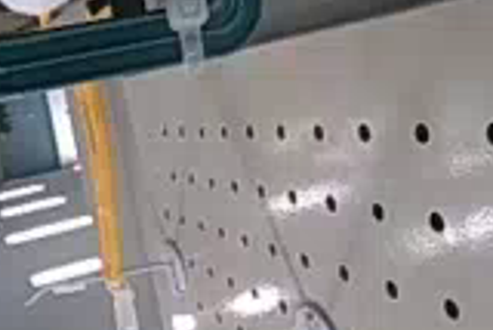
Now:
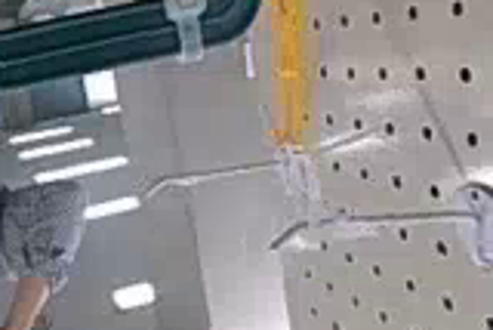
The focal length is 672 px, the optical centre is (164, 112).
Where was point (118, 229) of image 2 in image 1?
[86, 292]
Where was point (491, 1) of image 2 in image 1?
[304, 130]
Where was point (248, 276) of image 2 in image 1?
out of view
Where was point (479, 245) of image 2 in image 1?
out of view
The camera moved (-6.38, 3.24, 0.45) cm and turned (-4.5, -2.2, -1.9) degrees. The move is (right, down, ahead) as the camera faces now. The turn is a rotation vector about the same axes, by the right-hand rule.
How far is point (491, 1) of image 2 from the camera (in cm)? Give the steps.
In image 1: (304, 130)
Lens distortion: small
Corrected for the turn = (304, 130) rotated by (4.5, 2.2, 1.9) degrees = (331, 82)
Shift in x = 331 - 491 = -160 px
Pixels from centre = 331 - 164 = 167 px
Depth = (focal length * move right - pixels from centre * move ahead) / shift = (672 * (-6.38) - 167 * 0.45) / (-160) = (-4287.36 - 75.15) / (-160) = -4362.51 / (-160) = 27.3 cm
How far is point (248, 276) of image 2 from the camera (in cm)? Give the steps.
In image 1: out of view, so can't triangulate
Depth by eye ~ 235.9 cm
